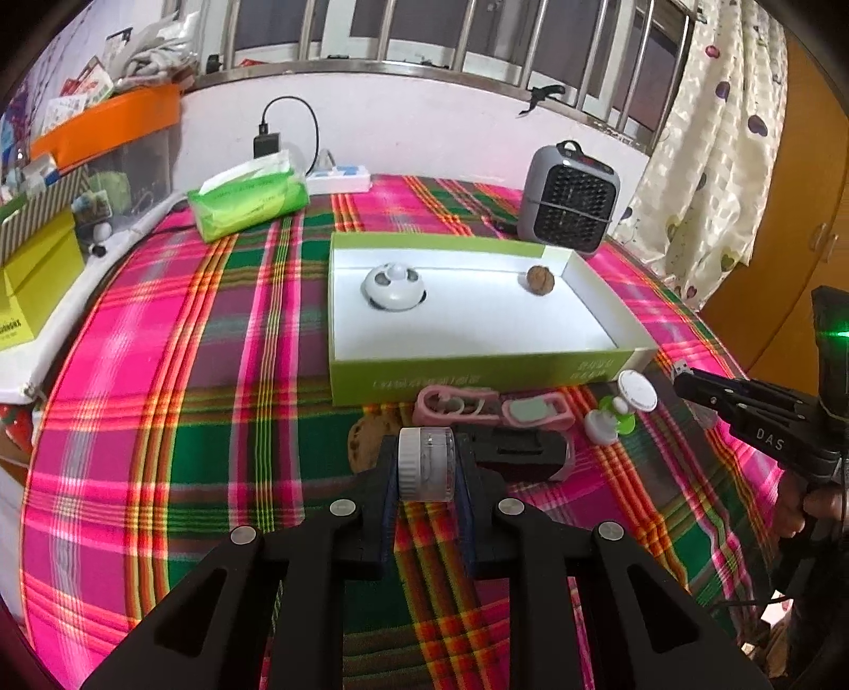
To stack the round white gadget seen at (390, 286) on top of the white lid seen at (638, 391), which way across the picture must the round white gadget be moved, left or right?
right
If the rule is 'grab the grey heater unless it is closer to the camera than the white lid', should the grey heater be grabbed?
yes
To swap the white lid and the round white gadget, which way should someone at the camera slide the round white gadget, left or right?
right
